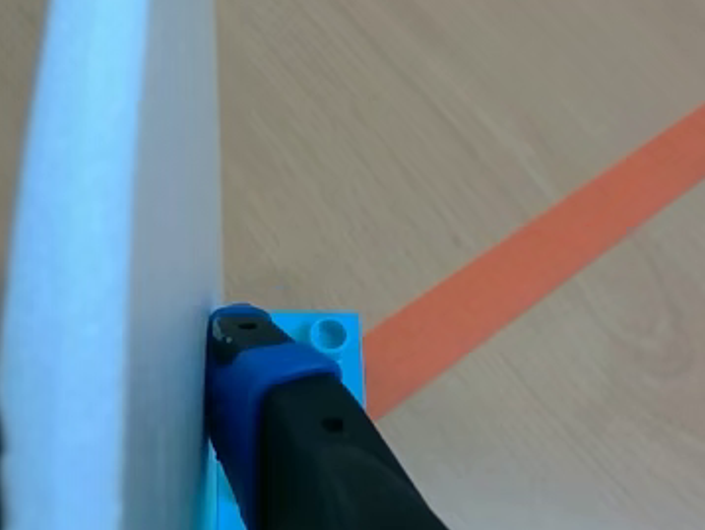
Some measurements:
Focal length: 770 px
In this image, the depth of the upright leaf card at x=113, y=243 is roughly 6.5 centimeters.
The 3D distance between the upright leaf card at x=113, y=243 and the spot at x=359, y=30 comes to 21.3 centimeters.
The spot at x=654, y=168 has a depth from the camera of 25.9 centimeters.
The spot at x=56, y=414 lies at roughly 5.9 centimeters from the camera.
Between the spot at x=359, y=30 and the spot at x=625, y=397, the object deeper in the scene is the spot at x=359, y=30.
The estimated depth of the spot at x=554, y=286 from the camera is 22.8 centimeters.
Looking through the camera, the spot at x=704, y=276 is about 24.2 centimeters away.
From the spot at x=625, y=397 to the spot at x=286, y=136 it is 12.0 centimeters.
